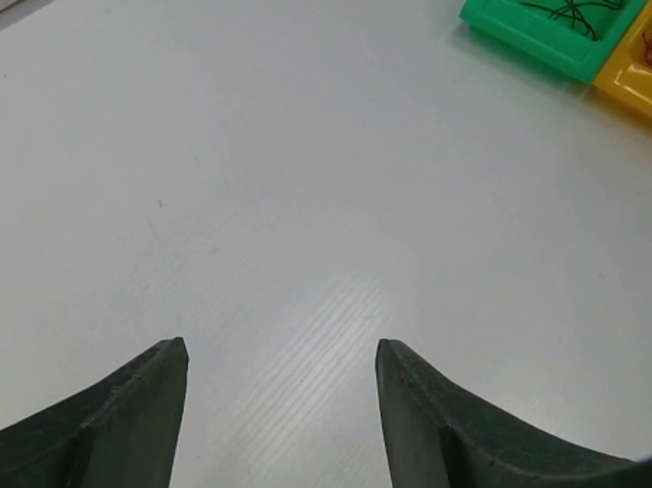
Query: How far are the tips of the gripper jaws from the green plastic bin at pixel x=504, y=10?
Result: 42 cm
